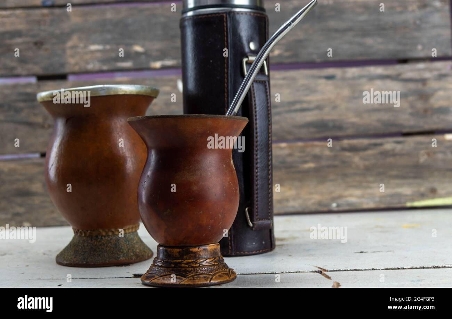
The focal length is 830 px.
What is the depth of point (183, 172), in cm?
71.6
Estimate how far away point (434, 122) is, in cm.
120.8
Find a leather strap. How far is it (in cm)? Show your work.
Position in the image: (261, 153)
Opposite edges: (261, 70), (261, 228)
Size in pixels = 228 − 70 = 158 px
True size ≈ 16.3 cm
Distance from the camera = focal length × true size ÷ size in pixels = 830 × 16.3 ÷ 158 = 85.6 cm
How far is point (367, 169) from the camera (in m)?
1.207
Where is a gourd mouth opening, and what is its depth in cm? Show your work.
Position in the image: (101, 90)
Opposite edges: (36, 95), (158, 89)
Size in pixels = √((158 − 36)² + (95 − 89)²) = 122 px
True size ≈ 11.8 cm
Distance from the camera = focal length × true size ÷ size in pixels = 830 × 11.8 ÷ 122 = 80.3 cm
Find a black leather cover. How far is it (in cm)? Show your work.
Position in the image: (216, 98)
Opposite edges: (215, 13), (261, 251)
Size in pixels = √((261 − 215)² + (251 − 13)²) = 242 px
True size ≈ 25.2 cm
Distance from the camera = focal length × true size ÷ size in pixels = 830 × 25.2 ÷ 242 = 86.4 cm
